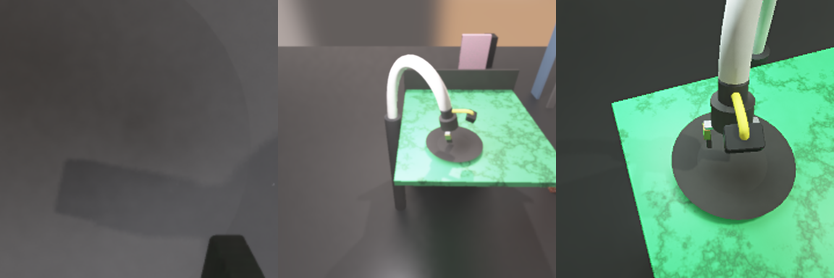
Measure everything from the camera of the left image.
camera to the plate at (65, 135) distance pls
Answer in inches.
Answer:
6.5
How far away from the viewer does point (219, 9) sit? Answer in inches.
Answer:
6.3
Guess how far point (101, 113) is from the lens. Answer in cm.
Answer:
16.6
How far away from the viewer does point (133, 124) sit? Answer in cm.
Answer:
16.8
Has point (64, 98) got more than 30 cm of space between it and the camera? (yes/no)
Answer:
no
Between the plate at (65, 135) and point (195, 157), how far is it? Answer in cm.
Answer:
5.1
